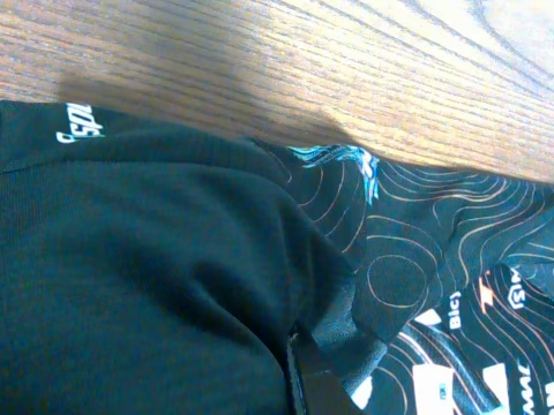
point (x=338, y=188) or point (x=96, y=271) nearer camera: point (x=96, y=271)
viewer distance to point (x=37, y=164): 12.4 cm
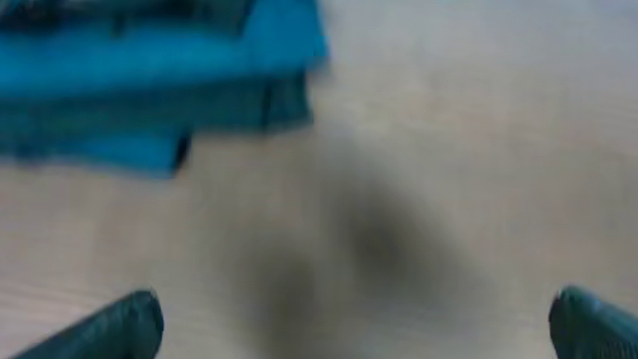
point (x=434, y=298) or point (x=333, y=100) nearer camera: point (x=434, y=298)
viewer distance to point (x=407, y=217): 30.8 cm
